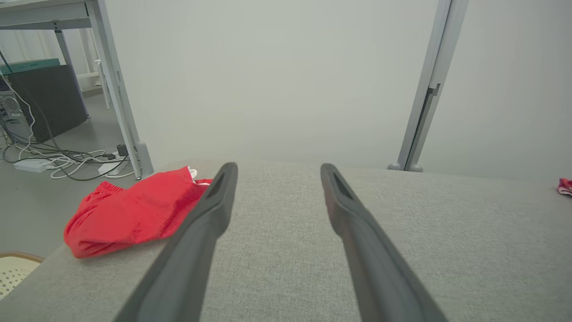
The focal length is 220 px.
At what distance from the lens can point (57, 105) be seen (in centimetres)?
154.7

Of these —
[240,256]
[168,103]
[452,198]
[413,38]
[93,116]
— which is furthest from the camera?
[93,116]

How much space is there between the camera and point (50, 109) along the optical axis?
149.2cm

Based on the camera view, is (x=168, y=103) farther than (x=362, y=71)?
Yes

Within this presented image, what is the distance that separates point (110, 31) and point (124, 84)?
0.176 m

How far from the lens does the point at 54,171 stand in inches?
44.13

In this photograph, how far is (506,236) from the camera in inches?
10.87

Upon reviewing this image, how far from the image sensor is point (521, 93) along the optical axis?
22.67 inches

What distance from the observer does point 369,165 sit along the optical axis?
75.2 centimetres

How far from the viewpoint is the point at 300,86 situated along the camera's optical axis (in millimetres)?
679

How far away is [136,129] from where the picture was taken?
865mm

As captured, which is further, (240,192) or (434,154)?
(434,154)

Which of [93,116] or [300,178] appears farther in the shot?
[93,116]

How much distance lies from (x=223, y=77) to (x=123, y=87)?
408mm

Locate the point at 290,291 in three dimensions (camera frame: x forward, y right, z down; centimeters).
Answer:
(21.9, 0.5, 13.6)

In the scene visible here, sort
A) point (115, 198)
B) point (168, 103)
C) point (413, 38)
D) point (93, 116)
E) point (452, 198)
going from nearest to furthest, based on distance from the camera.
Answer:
point (115, 198), point (452, 198), point (413, 38), point (168, 103), point (93, 116)

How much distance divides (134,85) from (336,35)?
71.7 cm

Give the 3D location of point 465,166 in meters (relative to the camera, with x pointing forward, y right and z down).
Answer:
(0.700, 0.589, 0.029)

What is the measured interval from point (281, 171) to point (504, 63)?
670 mm

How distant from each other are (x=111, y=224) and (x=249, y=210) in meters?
0.169

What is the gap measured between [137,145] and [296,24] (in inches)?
30.17

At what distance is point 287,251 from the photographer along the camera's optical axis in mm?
261

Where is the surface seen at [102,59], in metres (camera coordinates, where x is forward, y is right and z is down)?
(0.743, -0.651, -0.347)
